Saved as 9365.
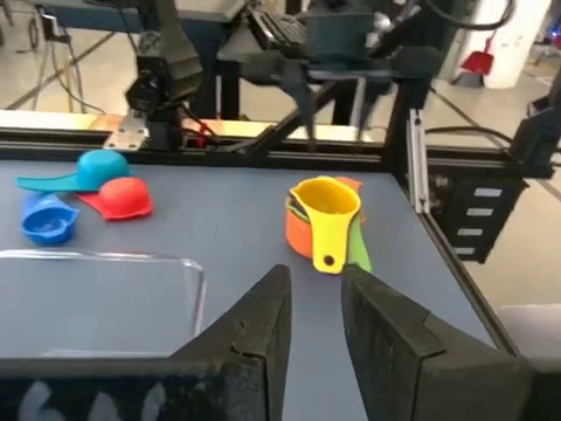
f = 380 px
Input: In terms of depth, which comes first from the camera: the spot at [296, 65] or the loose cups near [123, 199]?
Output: The spot at [296, 65] is closer.
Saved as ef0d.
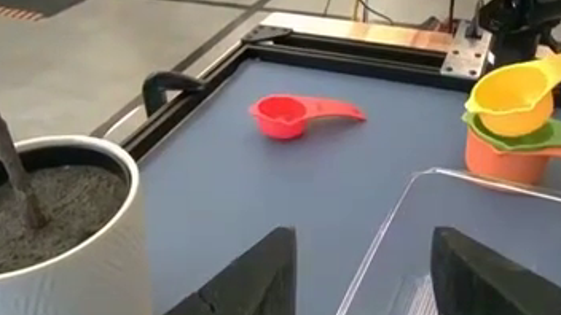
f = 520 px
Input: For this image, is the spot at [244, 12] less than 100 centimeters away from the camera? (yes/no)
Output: No.
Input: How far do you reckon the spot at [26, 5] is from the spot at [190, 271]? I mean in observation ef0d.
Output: The distance is about 361.1 centimeters.
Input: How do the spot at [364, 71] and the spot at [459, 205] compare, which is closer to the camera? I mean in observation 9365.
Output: Pretty sure it's the spot at [364, 71].
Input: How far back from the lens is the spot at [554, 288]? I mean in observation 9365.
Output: I'd say 159.4 centimeters.
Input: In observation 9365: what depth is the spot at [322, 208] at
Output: I'd estimate 40.9 centimeters.
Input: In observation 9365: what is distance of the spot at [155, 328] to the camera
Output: It's 33.2 centimeters away.
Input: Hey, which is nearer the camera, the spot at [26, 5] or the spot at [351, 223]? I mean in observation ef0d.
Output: The spot at [351, 223] is the nearer one.
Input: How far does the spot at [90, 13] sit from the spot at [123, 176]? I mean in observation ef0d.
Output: Close to 328.4 centimeters.
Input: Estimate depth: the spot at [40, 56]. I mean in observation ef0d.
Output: The camera is 285.1 centimeters from the spot at [40, 56].
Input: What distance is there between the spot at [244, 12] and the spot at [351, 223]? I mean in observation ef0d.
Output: Just about 288.9 centimeters.
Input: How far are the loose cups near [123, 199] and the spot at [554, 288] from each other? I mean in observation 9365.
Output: approx 181.1 centimeters
